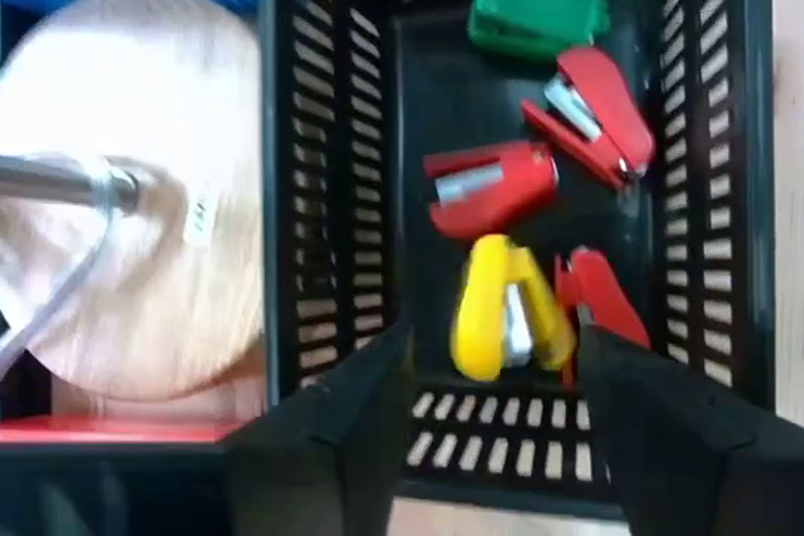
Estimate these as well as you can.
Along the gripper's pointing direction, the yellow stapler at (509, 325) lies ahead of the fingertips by 2.0 centimeters.
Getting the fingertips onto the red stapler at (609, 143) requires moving 3.2 centimeters to the right, 4.3 centimeters up and 4.1 centimeters forward.
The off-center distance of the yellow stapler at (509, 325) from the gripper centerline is 0.4 centimeters to the right.
